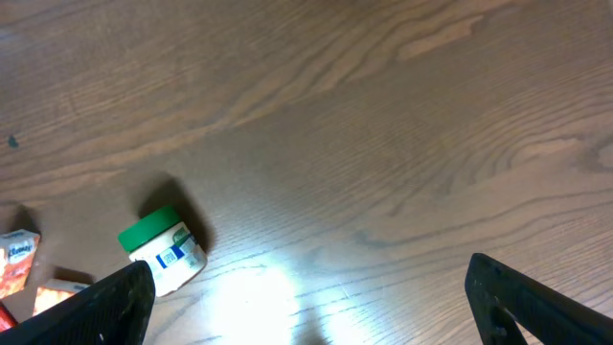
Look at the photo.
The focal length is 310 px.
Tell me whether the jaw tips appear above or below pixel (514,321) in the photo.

In the photo, the jaw tips are above pixel (514,321).

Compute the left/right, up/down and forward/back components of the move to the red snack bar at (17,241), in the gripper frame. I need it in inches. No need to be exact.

You'd move 13 in to the left, 6 in down and 9 in forward.

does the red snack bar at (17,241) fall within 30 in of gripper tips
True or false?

true

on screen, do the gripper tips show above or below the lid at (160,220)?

The gripper tips appear below the lid at (160,220) in the photo.

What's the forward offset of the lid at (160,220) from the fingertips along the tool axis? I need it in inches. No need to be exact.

Close to 8 in.

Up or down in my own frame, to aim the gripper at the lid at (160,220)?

In the gripper's frame, the vertical direction toward the lid at (160,220) is down.

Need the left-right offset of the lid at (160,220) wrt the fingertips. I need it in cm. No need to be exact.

Looks like 16 cm to the left.

